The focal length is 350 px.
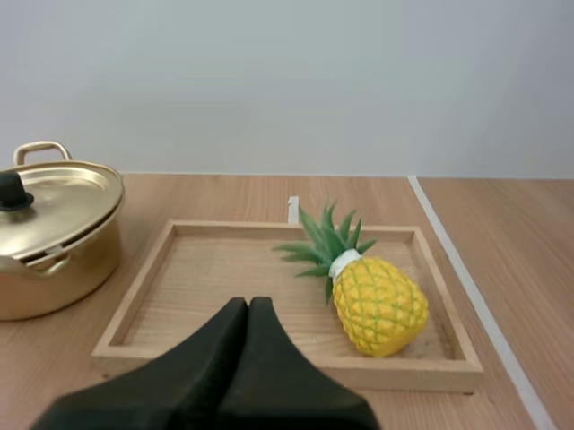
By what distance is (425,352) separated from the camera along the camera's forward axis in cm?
25.0

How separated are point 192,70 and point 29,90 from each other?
21.4 centimetres

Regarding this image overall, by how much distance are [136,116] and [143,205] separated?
119 millimetres

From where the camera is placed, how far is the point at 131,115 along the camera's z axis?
1.470ft

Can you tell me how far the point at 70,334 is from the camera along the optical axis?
0.898 ft

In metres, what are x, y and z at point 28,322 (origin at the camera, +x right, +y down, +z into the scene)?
(-0.214, 0.086, 0.283)

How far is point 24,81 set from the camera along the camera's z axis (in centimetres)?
42.8

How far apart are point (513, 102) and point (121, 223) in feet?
1.616

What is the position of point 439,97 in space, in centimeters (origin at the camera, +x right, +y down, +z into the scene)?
(18.4, -14.9, 42.2)

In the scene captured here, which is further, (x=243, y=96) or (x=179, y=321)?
(x=243, y=96)

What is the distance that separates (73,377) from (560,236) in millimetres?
477

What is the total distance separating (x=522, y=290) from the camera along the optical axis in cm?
30.9

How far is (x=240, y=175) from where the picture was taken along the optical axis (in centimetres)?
49.2

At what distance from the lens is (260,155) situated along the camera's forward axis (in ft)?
1.559

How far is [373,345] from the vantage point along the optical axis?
224 mm

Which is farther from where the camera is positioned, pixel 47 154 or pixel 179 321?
pixel 47 154

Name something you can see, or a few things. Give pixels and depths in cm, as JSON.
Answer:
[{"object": "gold pot", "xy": [54, 236], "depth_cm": 25.9}, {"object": "yellow pineapple", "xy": [369, 296], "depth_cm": 22.6}, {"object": "wooden tray", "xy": [225, 270], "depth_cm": 32.2}]

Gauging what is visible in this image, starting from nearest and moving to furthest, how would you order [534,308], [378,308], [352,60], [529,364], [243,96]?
[378,308], [529,364], [534,308], [352,60], [243,96]
